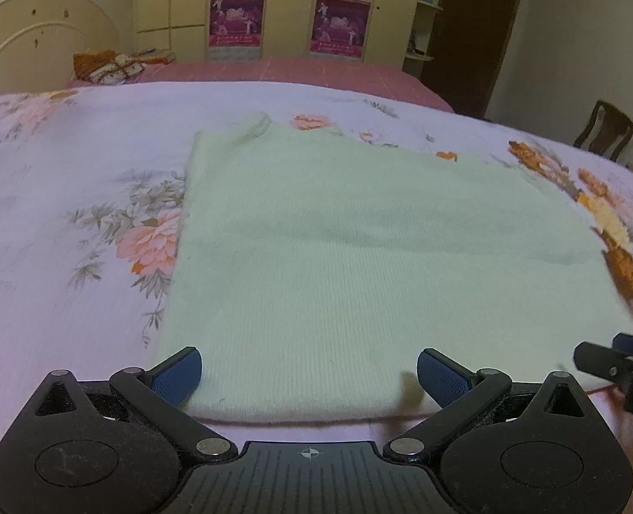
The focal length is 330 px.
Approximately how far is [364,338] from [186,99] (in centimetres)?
40.6

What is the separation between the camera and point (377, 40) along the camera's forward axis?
2.143 m

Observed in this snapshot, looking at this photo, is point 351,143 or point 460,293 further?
point 351,143

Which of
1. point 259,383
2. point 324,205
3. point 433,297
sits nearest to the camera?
point 259,383

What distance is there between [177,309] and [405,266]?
151mm

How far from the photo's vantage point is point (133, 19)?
1.712 m

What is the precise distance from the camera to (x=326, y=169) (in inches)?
11.86

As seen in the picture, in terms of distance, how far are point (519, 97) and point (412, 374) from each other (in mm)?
3538

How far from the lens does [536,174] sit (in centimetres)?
40.8

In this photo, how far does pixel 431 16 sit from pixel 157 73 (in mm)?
2360

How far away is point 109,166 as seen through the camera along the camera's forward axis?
0.273 meters

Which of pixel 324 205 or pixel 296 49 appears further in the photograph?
pixel 296 49

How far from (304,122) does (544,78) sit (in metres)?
3.152

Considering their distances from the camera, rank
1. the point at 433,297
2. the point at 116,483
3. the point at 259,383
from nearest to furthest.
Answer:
1. the point at 116,483
2. the point at 259,383
3. the point at 433,297

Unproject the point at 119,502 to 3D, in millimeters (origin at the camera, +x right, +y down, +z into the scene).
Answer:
(-34, 42, 38)

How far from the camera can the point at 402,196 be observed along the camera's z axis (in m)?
0.288

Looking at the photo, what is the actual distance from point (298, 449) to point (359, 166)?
287mm

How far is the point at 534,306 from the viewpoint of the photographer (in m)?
0.215

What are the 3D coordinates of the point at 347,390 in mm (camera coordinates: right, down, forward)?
(16, 67, 159)

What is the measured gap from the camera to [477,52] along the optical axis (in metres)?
2.567

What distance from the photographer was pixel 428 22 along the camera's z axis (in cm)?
233.3

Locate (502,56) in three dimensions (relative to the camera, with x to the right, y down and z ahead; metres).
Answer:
(1.930, -2.110, 2.585)

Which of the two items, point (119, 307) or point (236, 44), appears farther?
point (236, 44)
